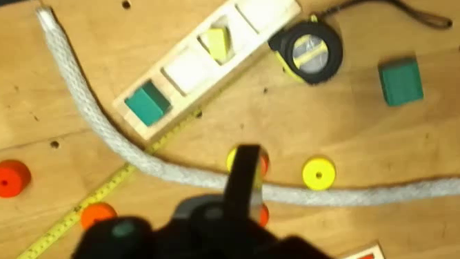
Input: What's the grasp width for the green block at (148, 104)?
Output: Probably around 34 millimeters.
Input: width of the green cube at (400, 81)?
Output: That'd be about 41 millimeters.
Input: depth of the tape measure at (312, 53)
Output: Depth: 502 millimeters.
